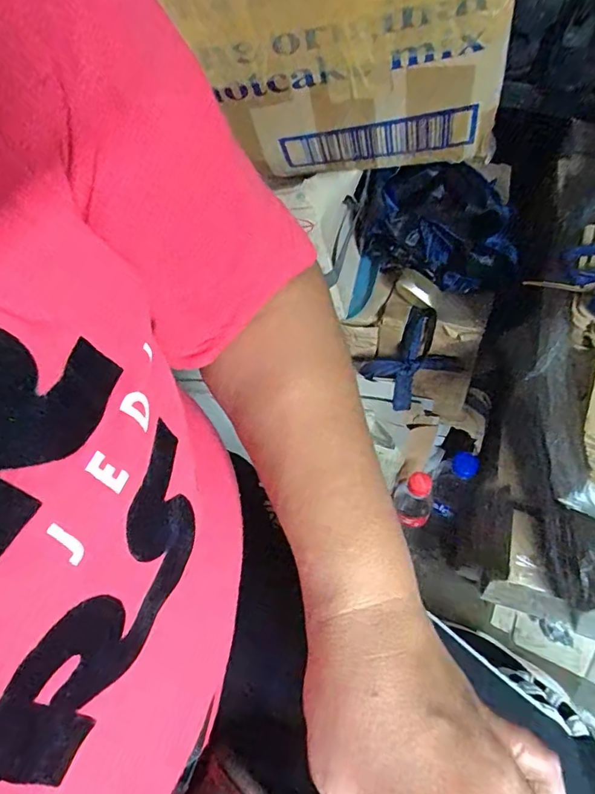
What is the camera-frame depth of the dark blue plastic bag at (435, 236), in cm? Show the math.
Edge pixels: (355, 228), (511, 228)
Physical span parallel to the image plane ≈ 16.3 cm
Span in the image = 511 − 355 = 156 px
Focal length ≈ 480 px
Depth = focal length × physical span ÷ span in the image = 480 × 16.3 ÷ 156 = 50.2 cm
